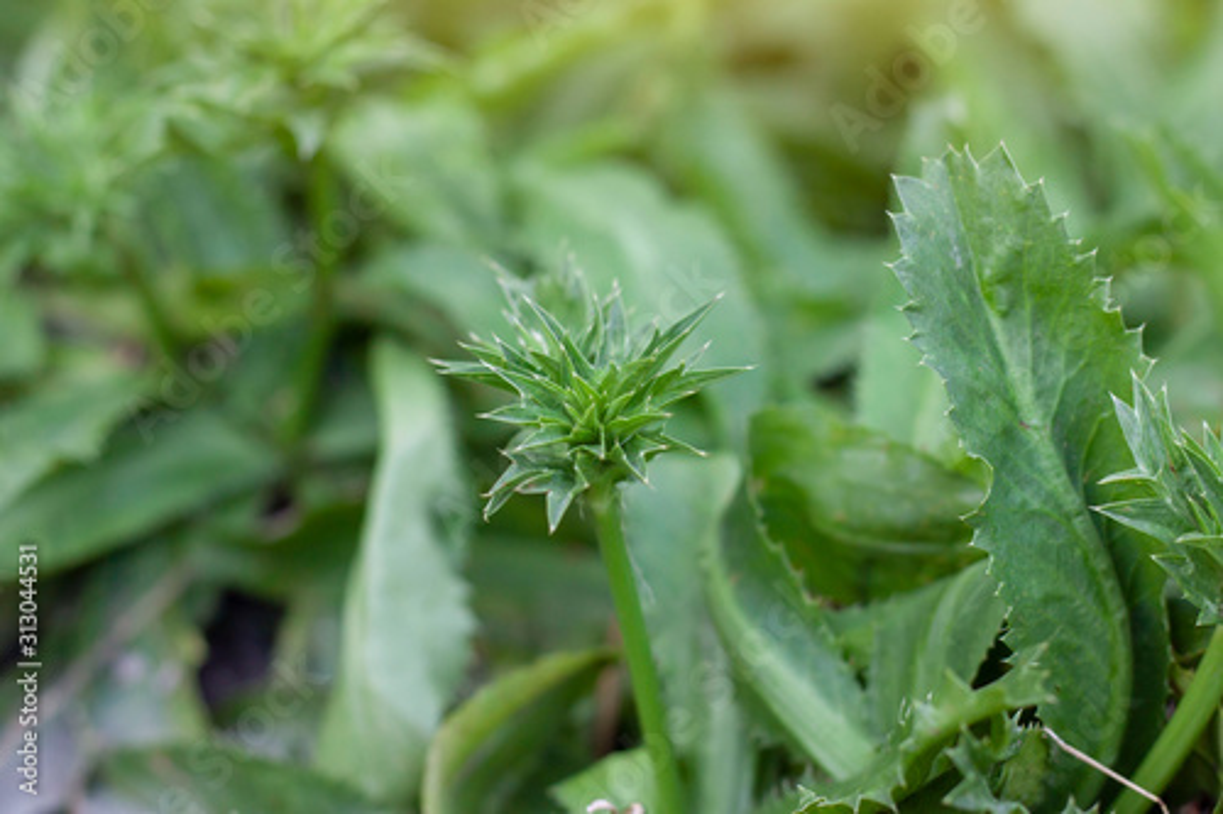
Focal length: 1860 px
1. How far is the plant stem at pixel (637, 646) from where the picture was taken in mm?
292
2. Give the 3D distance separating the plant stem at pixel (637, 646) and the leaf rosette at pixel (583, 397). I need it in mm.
46
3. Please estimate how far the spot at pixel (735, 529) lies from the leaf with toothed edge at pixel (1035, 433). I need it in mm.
67
